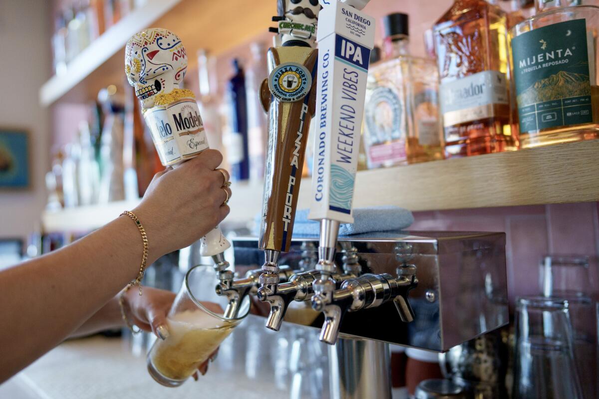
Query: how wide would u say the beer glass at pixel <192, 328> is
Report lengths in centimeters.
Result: 7.8 cm wide.
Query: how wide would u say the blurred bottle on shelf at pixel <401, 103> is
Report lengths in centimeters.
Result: 10.7 cm wide.
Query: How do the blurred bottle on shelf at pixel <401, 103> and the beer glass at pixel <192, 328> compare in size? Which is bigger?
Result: Going with the blurred bottle on shelf.
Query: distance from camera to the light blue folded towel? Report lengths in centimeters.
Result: Around 85.9 cm.
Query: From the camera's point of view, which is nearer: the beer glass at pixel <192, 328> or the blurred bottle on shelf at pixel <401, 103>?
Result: It looks like the beer glass is nearer.
